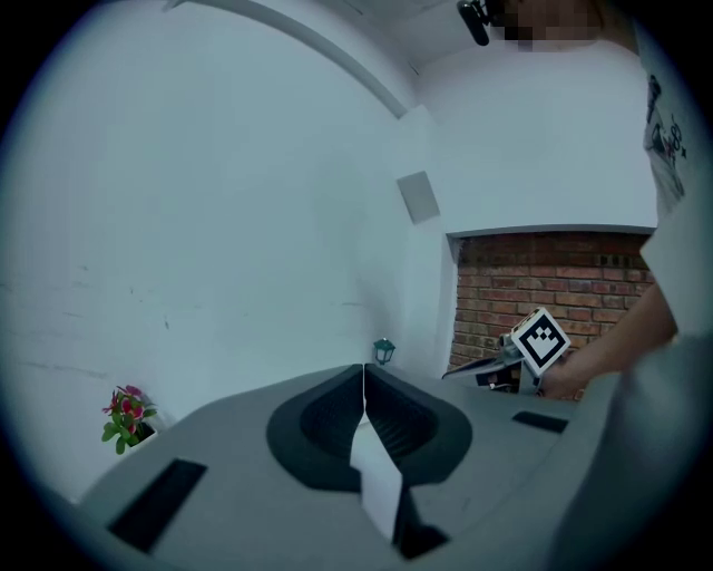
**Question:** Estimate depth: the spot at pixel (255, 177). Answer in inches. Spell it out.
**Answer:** Thirteen inches

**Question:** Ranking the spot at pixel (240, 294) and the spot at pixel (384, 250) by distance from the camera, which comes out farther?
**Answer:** The spot at pixel (384, 250)

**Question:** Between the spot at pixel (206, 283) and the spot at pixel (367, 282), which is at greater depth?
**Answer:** The spot at pixel (367, 282)

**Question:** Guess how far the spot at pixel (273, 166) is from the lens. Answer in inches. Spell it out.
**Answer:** Fourteen inches

